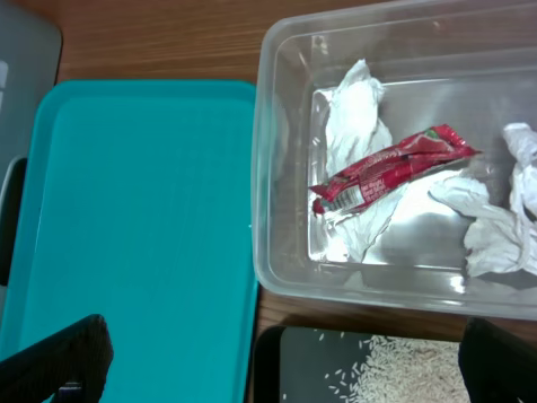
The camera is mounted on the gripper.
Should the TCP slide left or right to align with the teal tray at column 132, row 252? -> left
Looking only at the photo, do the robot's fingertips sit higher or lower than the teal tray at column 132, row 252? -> lower
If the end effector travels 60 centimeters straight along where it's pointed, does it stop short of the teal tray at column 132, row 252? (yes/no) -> no
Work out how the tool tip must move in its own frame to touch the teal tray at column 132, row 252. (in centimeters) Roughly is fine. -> left by 16 centimeters, down by 14 centimeters, forward by 26 centimeters
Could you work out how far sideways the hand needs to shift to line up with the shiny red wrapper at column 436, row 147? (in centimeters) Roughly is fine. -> right by 12 centimeters
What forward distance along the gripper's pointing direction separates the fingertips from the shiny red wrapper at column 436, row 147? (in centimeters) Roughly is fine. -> 21 centimeters
